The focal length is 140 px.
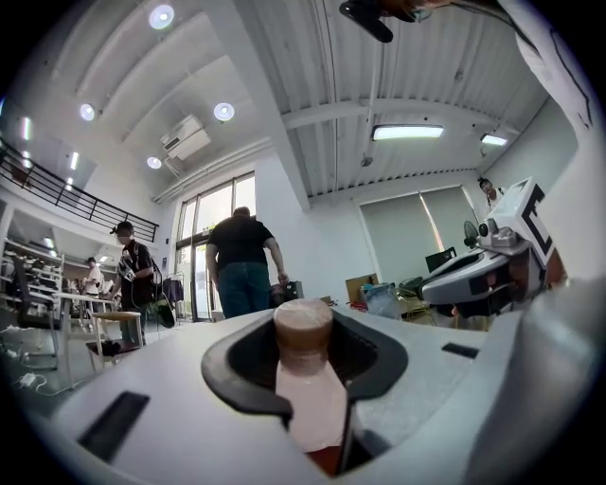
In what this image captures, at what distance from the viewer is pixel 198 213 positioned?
14.552ft

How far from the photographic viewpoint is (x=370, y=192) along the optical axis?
9.950 ft

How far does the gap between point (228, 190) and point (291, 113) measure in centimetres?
387.7

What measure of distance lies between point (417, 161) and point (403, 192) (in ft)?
2.59

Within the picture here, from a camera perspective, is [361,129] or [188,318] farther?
[188,318]

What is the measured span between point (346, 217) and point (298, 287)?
1.81 meters

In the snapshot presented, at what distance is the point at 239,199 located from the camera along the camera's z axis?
417.8 cm

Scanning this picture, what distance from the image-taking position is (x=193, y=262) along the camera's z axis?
3.87m

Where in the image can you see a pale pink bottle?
(308, 388)

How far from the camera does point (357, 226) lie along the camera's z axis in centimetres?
291.9

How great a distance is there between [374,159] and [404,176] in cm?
131.7

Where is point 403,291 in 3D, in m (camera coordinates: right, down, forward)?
(1.868, 0.939, 2.205)

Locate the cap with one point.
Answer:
(304,328)

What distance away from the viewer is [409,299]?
200.5 cm

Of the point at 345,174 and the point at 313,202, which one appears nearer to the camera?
the point at 345,174

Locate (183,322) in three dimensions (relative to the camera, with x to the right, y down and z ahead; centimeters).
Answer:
(-356.9, 249.5, 321.5)

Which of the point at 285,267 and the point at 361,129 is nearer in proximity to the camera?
the point at 361,129

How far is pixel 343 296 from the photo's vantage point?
2589 millimetres

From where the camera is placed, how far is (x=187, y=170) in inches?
171.28
